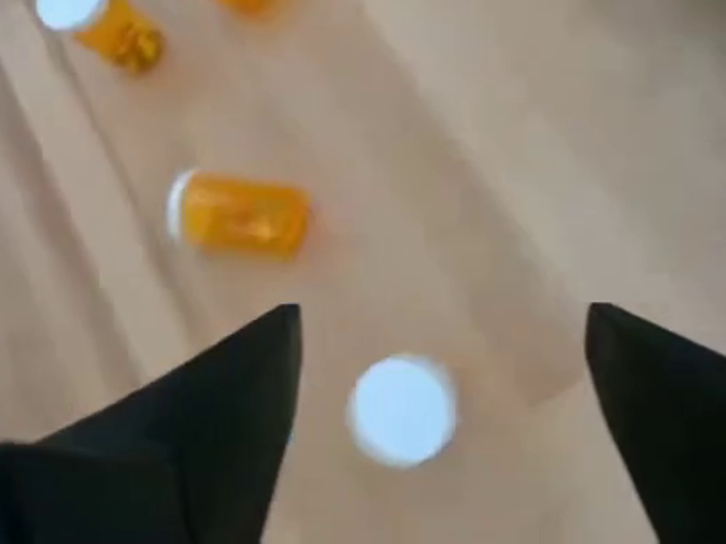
Is the translucent orange medicine bottle at (232, 214) broader than 3.7 inches? Write 1 for yes and 0 for no.
Answer:
0
camera fixed. does the translucent orange medicine bottle at (232, 214) move left or right to get centred horizontally?
Answer:
right
